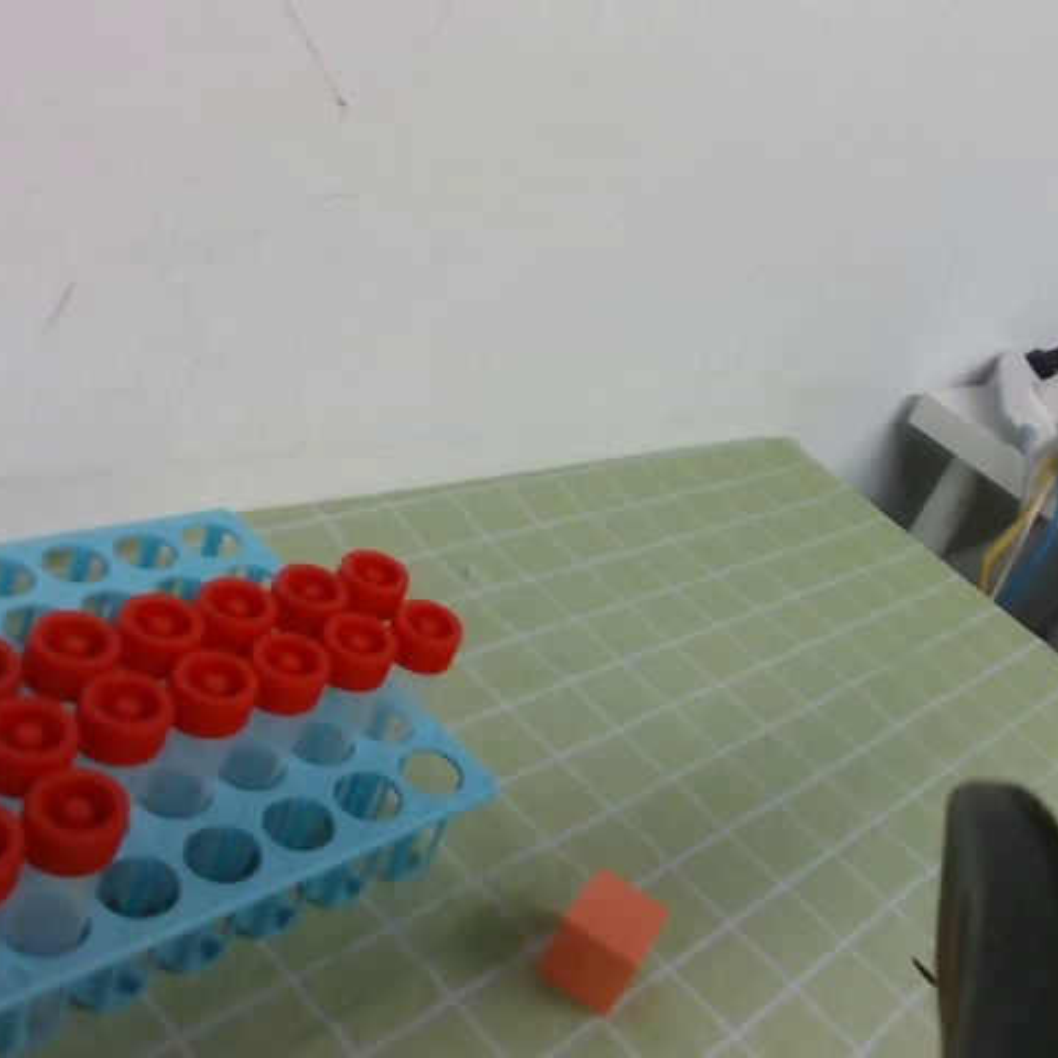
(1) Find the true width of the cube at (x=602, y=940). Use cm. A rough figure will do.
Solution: 3 cm.
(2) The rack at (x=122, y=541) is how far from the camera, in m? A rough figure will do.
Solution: 0.58 m.
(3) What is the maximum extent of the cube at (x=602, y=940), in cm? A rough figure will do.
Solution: 5 cm.
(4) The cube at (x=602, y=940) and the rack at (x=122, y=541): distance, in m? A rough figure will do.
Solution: 0.27 m.
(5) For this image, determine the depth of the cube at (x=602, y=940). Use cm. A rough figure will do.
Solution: 52 cm.
